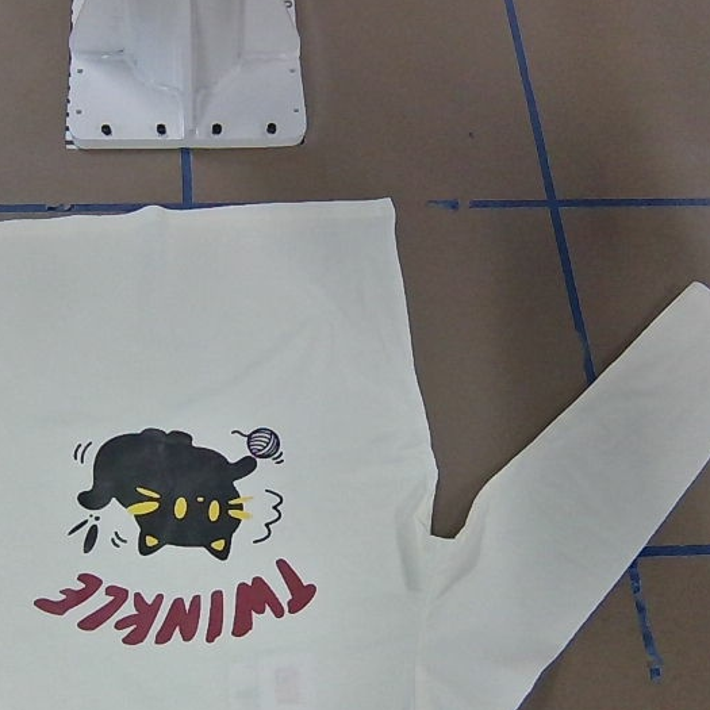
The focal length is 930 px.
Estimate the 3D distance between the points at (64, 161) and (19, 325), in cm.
21.3
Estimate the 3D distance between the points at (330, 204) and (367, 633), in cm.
46.3
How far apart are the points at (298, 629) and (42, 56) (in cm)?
71.8
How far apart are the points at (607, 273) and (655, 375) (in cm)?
12.8
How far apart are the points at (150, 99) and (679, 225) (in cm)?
59.7
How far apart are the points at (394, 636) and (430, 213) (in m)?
0.47
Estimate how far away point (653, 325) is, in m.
0.96
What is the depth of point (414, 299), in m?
0.96
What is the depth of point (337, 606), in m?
0.82
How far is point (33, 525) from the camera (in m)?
0.83
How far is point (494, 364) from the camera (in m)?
0.93
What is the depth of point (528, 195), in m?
1.02
